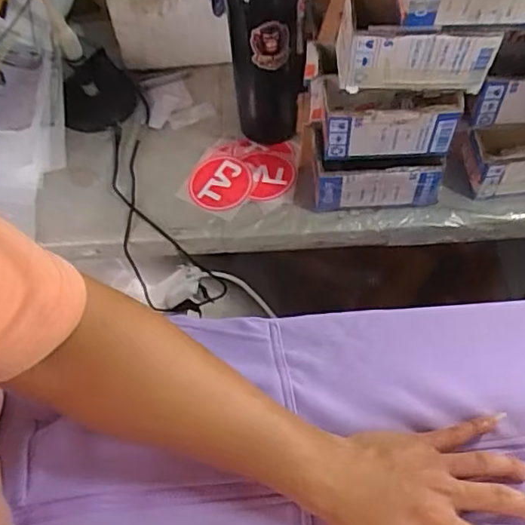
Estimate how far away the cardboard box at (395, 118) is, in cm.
65.1
